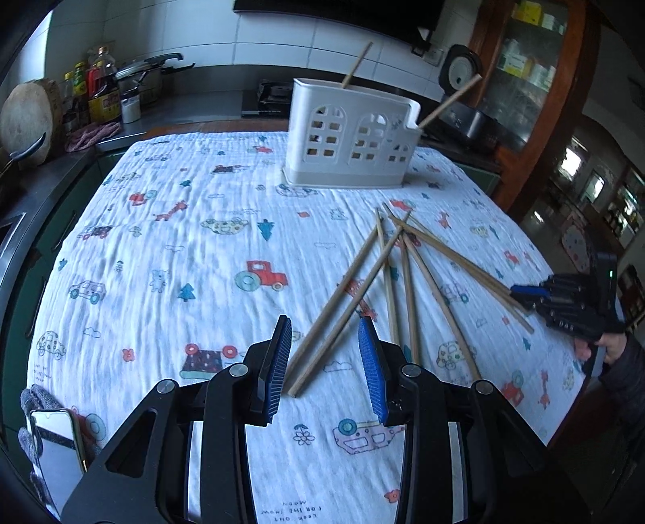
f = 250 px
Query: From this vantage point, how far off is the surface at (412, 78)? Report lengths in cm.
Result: 98.4 centimetres, roughly.
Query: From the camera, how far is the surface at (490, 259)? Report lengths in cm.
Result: 31.0 centimetres.
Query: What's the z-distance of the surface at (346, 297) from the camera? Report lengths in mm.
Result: About 221 millimetres from the camera.
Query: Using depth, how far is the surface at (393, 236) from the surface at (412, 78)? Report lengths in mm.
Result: Just about 1224 millimetres.
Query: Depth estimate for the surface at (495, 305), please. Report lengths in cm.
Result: Approximately 24.9 centimetres.
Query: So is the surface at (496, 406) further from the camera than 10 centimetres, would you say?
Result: no
